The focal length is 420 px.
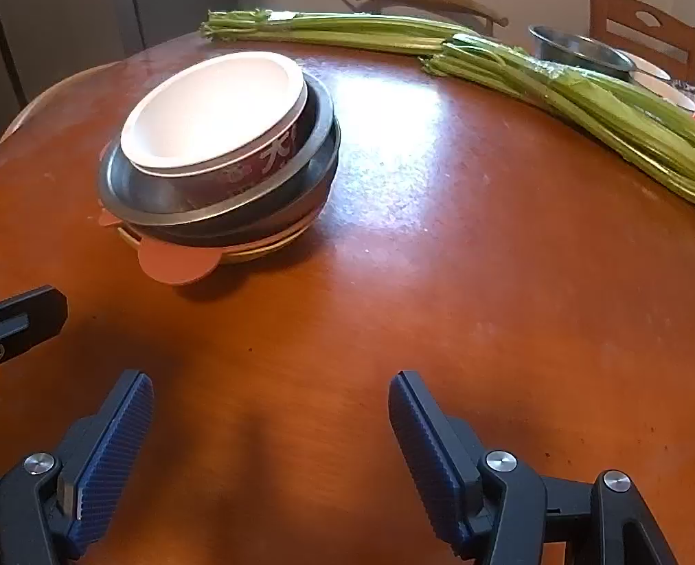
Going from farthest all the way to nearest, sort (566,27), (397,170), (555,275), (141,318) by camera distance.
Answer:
(566,27) > (397,170) > (555,275) > (141,318)

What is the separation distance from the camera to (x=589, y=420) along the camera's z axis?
0.608 feet

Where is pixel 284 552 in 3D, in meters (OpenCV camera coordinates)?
(-0.020, 0.109, 0.143)

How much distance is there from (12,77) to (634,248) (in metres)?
1.478

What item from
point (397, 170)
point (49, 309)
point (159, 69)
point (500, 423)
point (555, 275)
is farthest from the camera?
point (159, 69)

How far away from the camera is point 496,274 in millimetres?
250

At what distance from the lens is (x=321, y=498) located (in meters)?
0.161

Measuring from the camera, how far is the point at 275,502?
158 mm

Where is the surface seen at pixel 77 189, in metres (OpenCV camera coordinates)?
(-0.222, -0.078, 0.294)

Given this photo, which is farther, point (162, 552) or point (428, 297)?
point (428, 297)

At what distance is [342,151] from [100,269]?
208mm

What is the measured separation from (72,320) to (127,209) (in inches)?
3.07

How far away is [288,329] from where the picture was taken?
8.53 inches

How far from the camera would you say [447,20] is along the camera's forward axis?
45.51 inches

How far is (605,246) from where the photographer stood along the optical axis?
274 millimetres

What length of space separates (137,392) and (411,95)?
0.417 metres

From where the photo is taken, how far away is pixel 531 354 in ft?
0.695

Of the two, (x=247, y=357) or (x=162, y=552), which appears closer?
(x=162, y=552)

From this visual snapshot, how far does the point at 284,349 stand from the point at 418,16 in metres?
1.349

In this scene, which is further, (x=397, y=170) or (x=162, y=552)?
(x=397, y=170)

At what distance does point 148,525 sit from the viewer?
5.64 inches

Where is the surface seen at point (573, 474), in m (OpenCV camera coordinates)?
(0.112, 0.090, 0.167)

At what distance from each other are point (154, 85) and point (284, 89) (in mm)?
342
